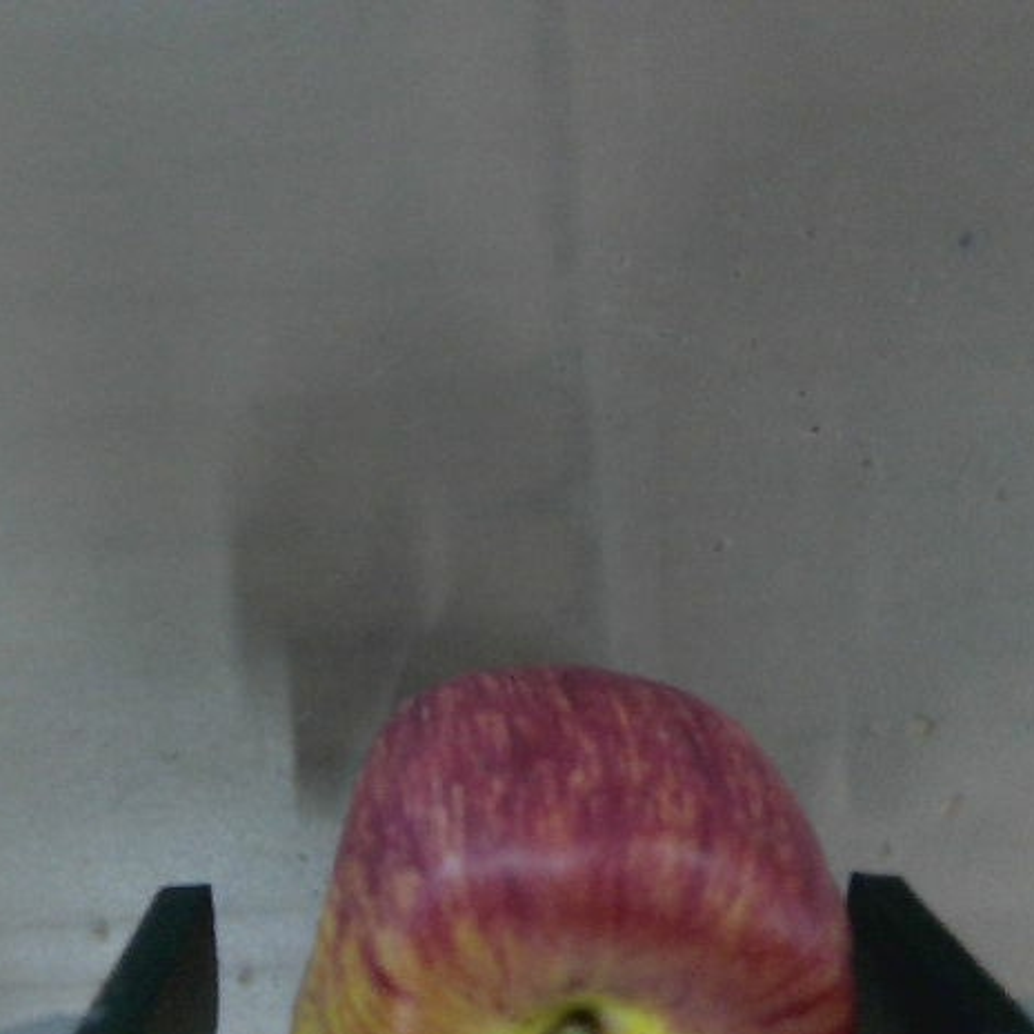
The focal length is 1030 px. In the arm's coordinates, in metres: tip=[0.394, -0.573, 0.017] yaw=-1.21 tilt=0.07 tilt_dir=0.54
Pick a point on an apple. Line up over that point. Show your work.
Apple: pixel (583, 879)
Where the gripper would land: (522, 891)
Gap right in the picture ≈ 0.004 m
Gap up in the picture ≈ 0.024 m
Picture right, in the arm's axes = (cos(yaw), sin(yaw)) = (cos(-1.21), sin(-1.21)) = (0.353, -0.936)
Picture up, in the arm's axes = (-sin(yaw), cos(yaw)) = (0.936, 0.353)
Move = gap right · picture right + gap up · picture up = 0.004 · (0.353, -0.936) + 0.024 · (0.936, 0.353) = (0.024, 0.005) m
Target = tip + move = (0.394, -0.573) + (0.024, 0.005) = (0.418, -0.568) m
Distance to move = √(0.024² + 0.005²) = 0.025 m
Already lined up (within 0.02 m)? 0.025 ≥ 0.02, so no
